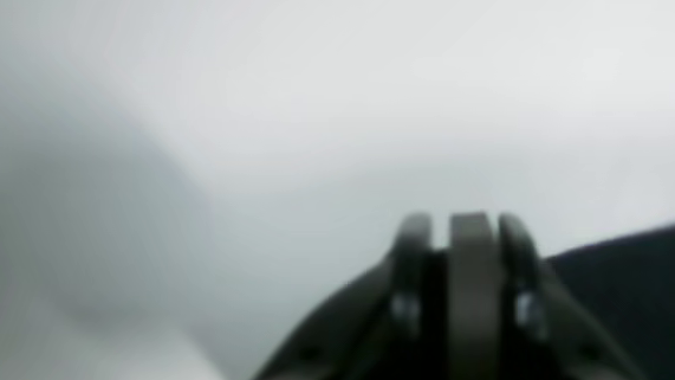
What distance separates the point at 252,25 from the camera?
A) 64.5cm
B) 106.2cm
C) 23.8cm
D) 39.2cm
C
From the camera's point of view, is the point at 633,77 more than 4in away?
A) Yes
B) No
A
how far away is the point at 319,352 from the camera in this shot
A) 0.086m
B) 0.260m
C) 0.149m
A
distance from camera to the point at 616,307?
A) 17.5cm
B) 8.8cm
A
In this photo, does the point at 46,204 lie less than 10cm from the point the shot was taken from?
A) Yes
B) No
B
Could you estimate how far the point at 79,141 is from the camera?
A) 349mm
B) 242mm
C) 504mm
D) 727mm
B
